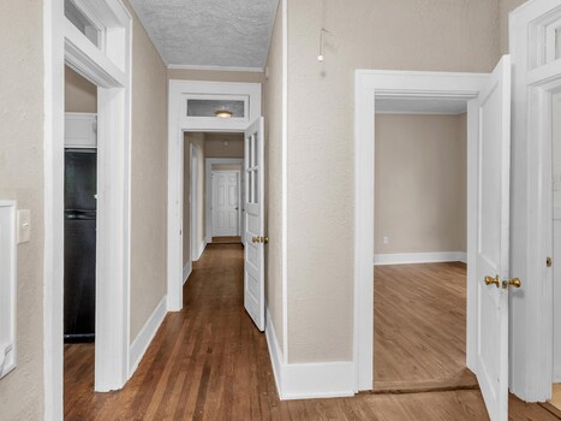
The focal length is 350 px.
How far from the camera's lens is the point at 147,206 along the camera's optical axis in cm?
298

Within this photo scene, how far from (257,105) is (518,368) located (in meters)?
3.20

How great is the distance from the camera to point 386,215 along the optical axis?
624 centimetres

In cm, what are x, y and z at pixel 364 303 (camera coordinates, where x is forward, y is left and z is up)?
(227, -54, -59)

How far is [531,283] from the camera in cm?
215

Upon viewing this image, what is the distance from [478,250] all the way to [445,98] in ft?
3.43

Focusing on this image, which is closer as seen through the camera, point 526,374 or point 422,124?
point 526,374

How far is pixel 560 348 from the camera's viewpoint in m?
2.39

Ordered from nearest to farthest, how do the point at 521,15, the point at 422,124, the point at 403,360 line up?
the point at 521,15 < the point at 403,360 < the point at 422,124

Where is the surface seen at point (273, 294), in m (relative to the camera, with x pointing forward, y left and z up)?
(2.83, 0.05, -0.66)

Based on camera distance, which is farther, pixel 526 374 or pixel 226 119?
pixel 226 119

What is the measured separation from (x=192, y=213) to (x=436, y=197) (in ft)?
14.4

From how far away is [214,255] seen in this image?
729 cm

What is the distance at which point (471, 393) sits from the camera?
2.31 metres

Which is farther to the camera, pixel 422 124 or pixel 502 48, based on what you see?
pixel 422 124

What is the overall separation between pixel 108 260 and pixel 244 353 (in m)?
1.28

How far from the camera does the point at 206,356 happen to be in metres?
2.83

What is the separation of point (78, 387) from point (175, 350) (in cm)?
72

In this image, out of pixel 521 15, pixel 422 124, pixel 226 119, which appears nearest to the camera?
pixel 521 15

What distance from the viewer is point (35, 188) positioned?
1.41 meters

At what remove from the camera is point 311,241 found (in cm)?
224

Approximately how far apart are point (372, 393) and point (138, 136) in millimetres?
2441

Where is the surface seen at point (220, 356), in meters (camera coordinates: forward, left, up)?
(2.83, 0.47, -1.14)
